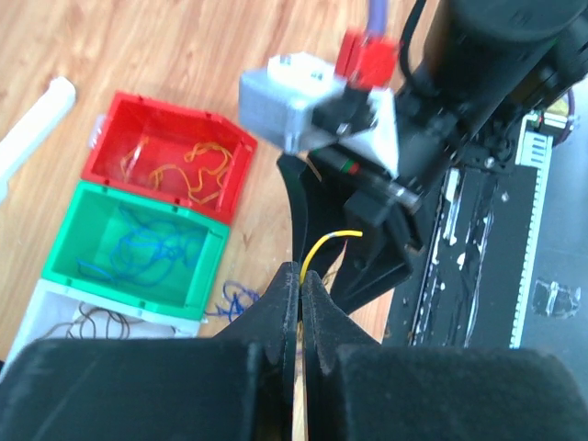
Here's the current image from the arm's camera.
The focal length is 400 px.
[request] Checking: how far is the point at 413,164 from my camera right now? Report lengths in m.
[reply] 0.223 meters
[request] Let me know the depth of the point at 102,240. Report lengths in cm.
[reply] 53.3 centimeters
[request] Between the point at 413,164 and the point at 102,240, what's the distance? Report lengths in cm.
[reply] 45.2 centimeters
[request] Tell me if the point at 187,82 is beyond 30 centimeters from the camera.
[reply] yes
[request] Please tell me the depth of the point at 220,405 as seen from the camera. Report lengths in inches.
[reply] 1.2 inches
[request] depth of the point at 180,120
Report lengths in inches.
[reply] 20.1 inches
